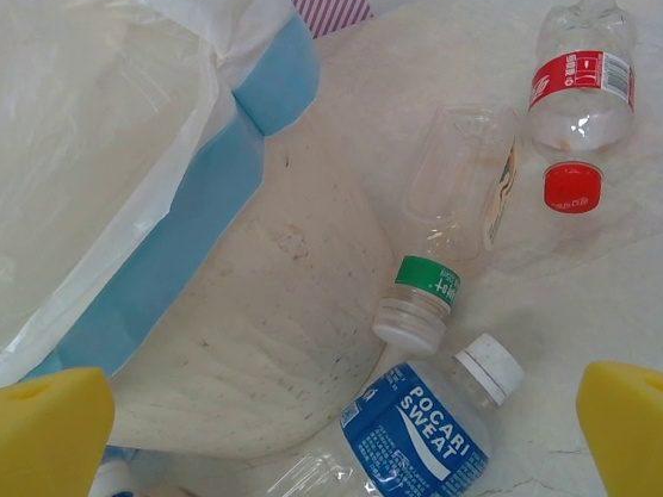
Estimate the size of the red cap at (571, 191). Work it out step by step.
Actual size ≈ 3.0 cm
Endpoints: (570, 213), (574, 162)
Size in the image = √((574 - 570)² + (213 - 162)²) = 51 px
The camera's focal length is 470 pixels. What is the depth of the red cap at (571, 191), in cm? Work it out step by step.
Distance from the camera = focal length × actual size / size in the image = 470 × 3.0 / 51 = 27.6 cm
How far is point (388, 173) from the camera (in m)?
0.387
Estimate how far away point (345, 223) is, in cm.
24.0
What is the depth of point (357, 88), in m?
0.465
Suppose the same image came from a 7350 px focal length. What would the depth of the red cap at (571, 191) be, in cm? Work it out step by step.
Distance from the camera = focal length × actual size / size in the image = 7350 × 3.0 / 51 = 432.4 cm
